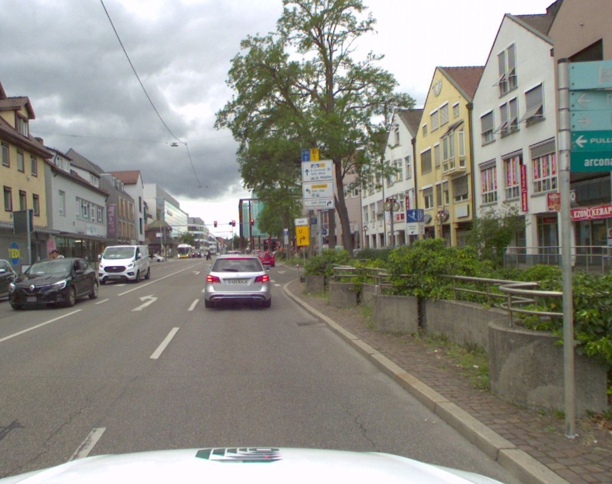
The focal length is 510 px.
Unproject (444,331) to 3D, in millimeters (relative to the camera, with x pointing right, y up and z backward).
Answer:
(1989, -1333, -8007)

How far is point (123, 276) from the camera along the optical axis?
24602 mm

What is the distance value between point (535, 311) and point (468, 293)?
10.1 ft

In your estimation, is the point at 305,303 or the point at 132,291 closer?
the point at 305,303

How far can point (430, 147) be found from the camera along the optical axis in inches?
1891

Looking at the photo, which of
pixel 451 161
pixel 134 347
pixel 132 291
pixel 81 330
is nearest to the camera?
pixel 134 347

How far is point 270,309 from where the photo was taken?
44.2 feet

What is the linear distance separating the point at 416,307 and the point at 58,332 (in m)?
6.58

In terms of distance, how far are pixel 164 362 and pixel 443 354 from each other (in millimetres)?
3777

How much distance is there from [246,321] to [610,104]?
26.4 ft

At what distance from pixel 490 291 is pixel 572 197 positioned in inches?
762

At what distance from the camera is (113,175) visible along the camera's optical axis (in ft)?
238

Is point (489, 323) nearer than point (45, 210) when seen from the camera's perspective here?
Yes

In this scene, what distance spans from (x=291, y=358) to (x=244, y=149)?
25.9 meters

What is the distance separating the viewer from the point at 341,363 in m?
6.97

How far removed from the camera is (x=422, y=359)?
6824 mm

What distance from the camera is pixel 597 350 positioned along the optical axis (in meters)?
4.47

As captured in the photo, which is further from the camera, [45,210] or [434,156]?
[434,156]

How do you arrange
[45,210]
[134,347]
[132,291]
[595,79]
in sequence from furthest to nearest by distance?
1. [45,210]
2. [132,291]
3. [134,347]
4. [595,79]

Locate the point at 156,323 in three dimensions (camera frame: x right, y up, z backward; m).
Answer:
(-3.26, -1.74, -10.59)

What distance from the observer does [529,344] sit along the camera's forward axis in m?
4.86

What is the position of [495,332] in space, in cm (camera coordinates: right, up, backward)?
(176, -86, -521)

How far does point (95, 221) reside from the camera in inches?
1926
